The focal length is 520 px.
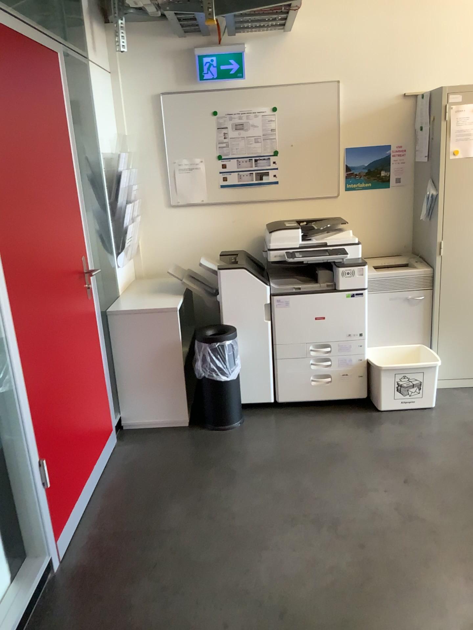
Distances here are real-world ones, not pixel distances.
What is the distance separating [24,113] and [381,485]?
2302 mm

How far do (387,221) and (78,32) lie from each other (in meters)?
2.31

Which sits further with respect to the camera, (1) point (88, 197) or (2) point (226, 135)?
(2) point (226, 135)

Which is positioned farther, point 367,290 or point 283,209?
point 283,209

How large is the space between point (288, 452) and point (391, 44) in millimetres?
2681

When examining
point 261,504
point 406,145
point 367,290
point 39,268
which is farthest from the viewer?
point 406,145

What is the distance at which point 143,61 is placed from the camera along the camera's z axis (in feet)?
11.4

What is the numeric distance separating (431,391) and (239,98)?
2.28 m

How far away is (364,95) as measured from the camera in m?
3.50

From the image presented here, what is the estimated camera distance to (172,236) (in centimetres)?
380

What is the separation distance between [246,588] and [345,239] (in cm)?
209

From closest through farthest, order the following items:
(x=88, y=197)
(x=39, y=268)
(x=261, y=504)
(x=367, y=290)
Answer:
1. (x=39, y=268)
2. (x=261, y=504)
3. (x=88, y=197)
4. (x=367, y=290)

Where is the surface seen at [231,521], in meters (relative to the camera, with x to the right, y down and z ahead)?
(-0.02, 0.96, 2.35)

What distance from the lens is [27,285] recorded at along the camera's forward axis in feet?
6.60

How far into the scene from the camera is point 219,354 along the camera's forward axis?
10.1 feet

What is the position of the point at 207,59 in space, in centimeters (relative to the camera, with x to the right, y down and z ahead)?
(-19, -164, 344)

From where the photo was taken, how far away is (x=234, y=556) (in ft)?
7.05

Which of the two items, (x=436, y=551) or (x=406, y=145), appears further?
(x=406, y=145)

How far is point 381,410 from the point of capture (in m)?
3.24

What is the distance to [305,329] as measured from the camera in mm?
3244

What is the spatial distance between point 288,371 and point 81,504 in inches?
57.2

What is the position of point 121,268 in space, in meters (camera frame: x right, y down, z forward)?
(-0.83, -0.29, 3.77)

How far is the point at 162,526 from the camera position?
2350 mm
